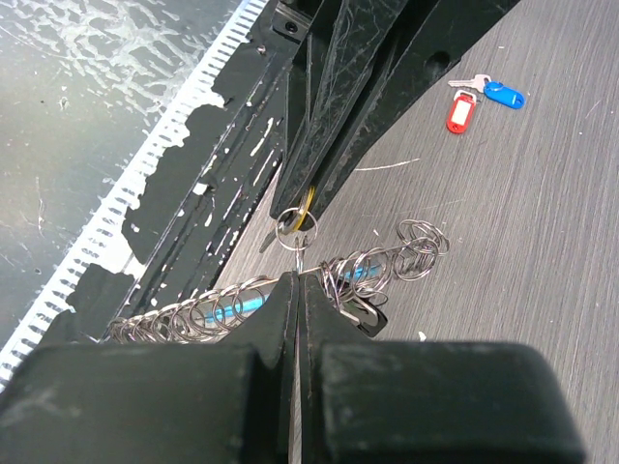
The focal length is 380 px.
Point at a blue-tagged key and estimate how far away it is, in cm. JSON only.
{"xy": [495, 91], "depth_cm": 43.3}
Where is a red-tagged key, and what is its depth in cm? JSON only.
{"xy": [465, 101], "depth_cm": 42.3}
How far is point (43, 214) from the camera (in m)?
0.346
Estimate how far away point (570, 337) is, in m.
0.359
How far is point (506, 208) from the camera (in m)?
0.394
